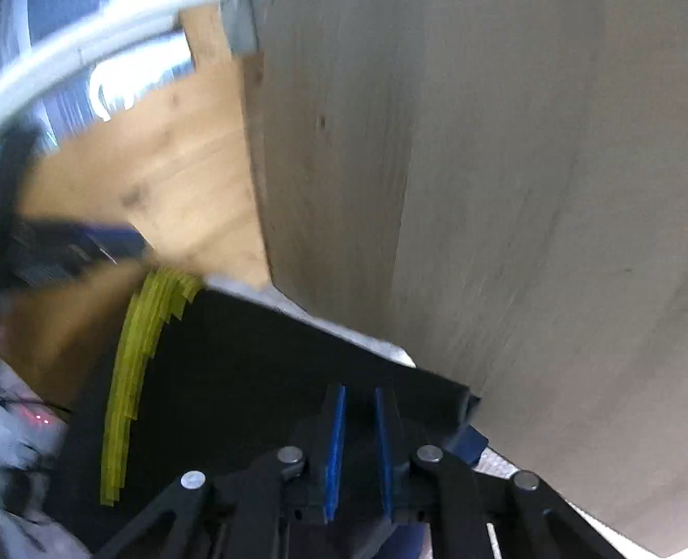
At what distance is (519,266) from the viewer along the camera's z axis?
151 mm

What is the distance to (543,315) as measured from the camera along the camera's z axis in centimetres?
14.9

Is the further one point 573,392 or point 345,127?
point 345,127

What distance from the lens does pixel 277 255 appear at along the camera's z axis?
344 mm

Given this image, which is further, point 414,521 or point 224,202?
point 224,202

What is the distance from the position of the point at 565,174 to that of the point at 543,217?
1.00 inches

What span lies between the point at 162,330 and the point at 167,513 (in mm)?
186

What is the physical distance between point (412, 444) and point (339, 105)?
0.207m

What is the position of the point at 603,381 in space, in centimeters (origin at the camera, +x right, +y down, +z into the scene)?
(14.4, 5.3, 12.7)

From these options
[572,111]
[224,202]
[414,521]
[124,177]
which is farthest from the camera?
[224,202]

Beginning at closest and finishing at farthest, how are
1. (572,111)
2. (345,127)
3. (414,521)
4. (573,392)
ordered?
1. (414,521)
2. (572,111)
3. (573,392)
4. (345,127)

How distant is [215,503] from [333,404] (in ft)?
0.167

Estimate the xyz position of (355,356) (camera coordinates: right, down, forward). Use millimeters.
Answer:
(6, 40, 162)

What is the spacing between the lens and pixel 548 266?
0.138m

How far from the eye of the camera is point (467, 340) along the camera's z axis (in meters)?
0.196

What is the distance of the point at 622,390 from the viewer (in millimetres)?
118

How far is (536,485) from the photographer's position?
5.4 centimetres

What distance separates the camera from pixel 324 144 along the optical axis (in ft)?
0.740

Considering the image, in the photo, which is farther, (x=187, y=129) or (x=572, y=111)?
(x=187, y=129)

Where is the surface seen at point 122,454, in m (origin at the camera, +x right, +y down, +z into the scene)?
(-0.159, 0.117, 0.158)

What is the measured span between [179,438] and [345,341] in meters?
0.113

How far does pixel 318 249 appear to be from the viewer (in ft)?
0.921

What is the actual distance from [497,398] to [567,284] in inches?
3.92
